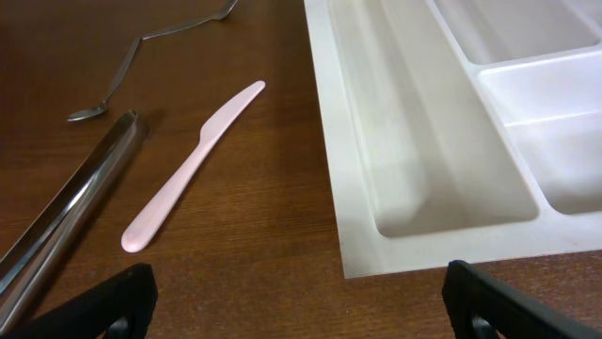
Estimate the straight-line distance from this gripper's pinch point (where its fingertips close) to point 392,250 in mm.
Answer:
68

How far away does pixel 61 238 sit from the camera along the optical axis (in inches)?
8.38

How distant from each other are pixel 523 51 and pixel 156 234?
0.313m

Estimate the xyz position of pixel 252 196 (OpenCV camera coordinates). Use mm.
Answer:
(-36, 19, 222)

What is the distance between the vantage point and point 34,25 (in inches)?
16.41

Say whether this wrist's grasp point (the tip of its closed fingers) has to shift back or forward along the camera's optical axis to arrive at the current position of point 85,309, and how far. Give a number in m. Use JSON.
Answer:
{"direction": "back", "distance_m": 0.029}

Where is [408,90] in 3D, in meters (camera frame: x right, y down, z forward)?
(0.086, -0.065, 0.248)

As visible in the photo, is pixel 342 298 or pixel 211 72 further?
pixel 211 72

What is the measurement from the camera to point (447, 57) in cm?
20.8

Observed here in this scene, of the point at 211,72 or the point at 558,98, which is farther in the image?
the point at 211,72

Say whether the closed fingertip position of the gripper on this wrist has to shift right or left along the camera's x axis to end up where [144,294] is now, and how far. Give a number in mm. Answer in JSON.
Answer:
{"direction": "left", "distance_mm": 46}

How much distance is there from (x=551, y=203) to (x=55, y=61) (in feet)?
1.657

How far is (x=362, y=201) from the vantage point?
16.1cm

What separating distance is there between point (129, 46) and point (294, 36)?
19.7cm

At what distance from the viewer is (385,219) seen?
0.195m

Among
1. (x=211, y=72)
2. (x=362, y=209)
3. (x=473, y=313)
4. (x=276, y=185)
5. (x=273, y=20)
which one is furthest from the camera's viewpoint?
(x=273, y=20)

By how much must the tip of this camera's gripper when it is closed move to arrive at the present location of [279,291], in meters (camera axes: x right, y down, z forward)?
(-0.013, 0.040, 0.089)

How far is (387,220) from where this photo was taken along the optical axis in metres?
0.195

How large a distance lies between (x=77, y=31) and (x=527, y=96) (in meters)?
0.495

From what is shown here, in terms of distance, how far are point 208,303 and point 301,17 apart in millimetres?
288

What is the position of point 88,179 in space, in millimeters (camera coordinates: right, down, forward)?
(-161, 7, 228)

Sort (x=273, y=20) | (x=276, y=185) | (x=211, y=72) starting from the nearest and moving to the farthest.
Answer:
(x=276, y=185), (x=211, y=72), (x=273, y=20)

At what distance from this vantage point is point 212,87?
29.1cm

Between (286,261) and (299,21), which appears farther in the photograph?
(299,21)

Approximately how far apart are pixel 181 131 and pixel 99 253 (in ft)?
0.372

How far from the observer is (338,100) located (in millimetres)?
190

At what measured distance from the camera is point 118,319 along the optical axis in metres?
0.077
